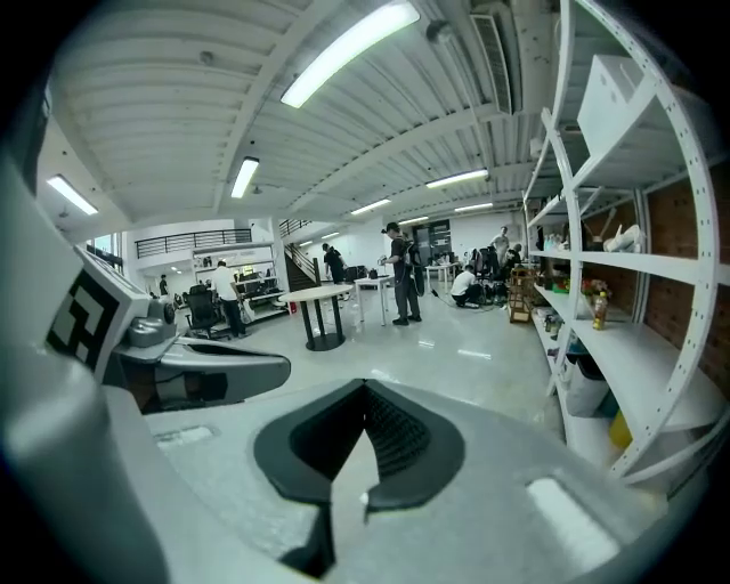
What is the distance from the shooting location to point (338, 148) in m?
2.19

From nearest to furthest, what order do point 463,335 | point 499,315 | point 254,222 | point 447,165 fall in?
point 463,335 → point 499,315 → point 447,165 → point 254,222

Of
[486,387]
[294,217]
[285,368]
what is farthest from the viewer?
[294,217]

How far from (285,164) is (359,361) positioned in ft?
10.45

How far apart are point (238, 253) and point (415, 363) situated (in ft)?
13.84

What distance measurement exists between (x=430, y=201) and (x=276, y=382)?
18.830ft

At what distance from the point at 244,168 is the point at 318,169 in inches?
55.11

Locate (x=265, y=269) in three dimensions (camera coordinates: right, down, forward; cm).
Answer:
(-258.7, -61.9, 398.3)

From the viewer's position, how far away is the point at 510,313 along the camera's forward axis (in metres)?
2.25

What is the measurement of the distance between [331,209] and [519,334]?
497.6 cm

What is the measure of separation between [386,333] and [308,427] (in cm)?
245.0

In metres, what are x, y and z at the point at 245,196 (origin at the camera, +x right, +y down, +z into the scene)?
(-2.588, -2.076, 2.945)

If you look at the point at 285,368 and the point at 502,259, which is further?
the point at 502,259

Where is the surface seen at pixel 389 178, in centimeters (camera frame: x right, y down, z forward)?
(49.0, -257.4, 341.0)

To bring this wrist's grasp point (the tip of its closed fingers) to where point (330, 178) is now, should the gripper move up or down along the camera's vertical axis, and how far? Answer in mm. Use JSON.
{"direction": "up", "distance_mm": 2329}

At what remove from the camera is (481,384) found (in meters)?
1.15

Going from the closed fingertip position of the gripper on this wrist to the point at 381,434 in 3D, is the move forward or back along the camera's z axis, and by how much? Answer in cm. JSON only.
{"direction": "back", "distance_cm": 2.3}

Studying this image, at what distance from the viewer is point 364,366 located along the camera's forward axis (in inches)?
66.17

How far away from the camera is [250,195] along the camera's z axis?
9.753 feet

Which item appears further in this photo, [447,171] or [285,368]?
[447,171]

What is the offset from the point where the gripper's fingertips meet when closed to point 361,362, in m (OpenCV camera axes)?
(-0.062, 0.673, 1.666)

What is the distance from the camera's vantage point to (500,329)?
198.2 cm

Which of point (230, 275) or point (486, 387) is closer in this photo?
point (486, 387)

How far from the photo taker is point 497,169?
2.72 metres

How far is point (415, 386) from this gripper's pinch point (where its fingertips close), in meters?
1.46

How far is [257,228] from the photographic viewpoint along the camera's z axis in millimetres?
4975

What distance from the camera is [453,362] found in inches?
60.42
